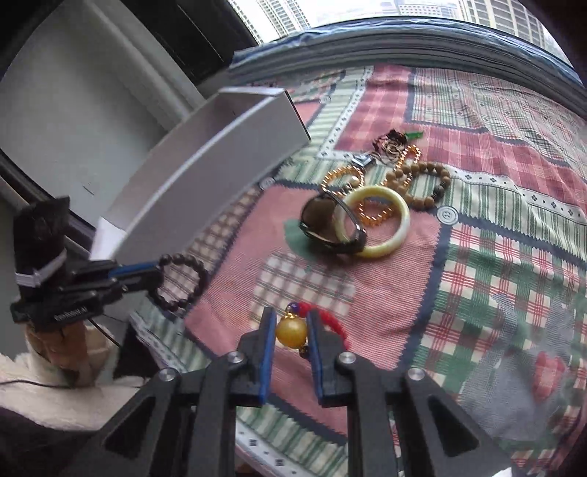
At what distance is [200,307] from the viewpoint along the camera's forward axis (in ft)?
0.864

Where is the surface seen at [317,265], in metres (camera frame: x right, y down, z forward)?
(0.028, 0.012, 0.229)

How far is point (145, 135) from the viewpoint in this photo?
91.8 centimetres

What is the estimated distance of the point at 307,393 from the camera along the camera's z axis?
17.1 centimetres

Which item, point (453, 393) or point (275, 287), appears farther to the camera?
point (275, 287)

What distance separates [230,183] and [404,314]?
28.1cm

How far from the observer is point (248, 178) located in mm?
324

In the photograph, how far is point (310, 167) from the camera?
30.2cm

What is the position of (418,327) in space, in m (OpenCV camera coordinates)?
(0.106, 0.061, 0.158)

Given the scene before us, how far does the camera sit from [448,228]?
0.596 ft

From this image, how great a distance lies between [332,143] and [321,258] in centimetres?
19.1

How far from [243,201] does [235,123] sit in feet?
0.389

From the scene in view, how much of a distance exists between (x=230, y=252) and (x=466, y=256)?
273 millimetres

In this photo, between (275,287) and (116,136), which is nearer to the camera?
(275,287)

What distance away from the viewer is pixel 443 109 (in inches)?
9.73

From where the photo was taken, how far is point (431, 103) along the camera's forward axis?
263 millimetres

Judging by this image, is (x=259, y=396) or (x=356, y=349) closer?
(x=259, y=396)
